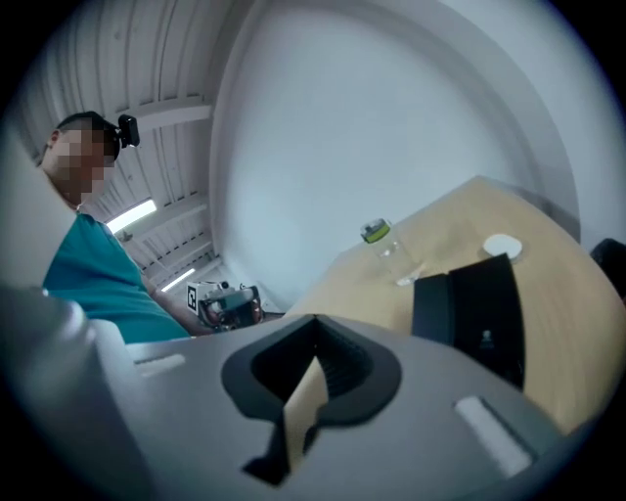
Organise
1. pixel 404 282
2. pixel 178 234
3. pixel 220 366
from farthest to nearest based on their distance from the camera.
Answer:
pixel 178 234 > pixel 404 282 > pixel 220 366

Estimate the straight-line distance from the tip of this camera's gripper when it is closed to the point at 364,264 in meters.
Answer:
0.54

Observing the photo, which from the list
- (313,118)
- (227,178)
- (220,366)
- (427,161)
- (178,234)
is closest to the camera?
(220,366)

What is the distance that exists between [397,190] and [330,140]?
448 mm

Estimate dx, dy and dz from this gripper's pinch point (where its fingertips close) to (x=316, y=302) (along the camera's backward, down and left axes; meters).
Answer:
(-0.504, 0.186, -0.019)

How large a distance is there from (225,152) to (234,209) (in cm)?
74.5

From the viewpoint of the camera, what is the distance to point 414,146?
1.625 feet

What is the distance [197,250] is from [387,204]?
3.89 m

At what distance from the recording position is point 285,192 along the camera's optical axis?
1.13 m

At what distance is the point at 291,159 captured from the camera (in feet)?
3.01

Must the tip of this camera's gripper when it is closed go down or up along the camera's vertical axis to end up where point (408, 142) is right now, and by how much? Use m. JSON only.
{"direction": "up", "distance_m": 0.512}

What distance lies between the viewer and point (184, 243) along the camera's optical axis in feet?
9.20

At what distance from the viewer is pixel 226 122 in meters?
1.04

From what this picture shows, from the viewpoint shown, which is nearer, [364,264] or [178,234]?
[364,264]

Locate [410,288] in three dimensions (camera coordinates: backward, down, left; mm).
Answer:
(-275, 87, -204)

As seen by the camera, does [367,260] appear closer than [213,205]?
Yes

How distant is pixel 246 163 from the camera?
1200 millimetres

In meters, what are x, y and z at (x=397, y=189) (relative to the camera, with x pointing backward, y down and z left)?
(-0.647, -0.286, -0.415)

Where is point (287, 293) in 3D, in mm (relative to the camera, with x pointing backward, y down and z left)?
(-2235, 720, 416)

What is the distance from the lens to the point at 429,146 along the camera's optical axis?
0.46 m

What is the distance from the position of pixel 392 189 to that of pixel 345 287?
534 mm

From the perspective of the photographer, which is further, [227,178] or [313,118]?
[227,178]

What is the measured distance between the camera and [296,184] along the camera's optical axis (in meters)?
1.02

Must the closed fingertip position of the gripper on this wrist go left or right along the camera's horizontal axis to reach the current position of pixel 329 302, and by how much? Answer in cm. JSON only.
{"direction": "right", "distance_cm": 6.4}

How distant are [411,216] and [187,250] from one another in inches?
159.52

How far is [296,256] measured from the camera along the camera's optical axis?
1512 millimetres

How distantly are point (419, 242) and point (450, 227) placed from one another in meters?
0.10
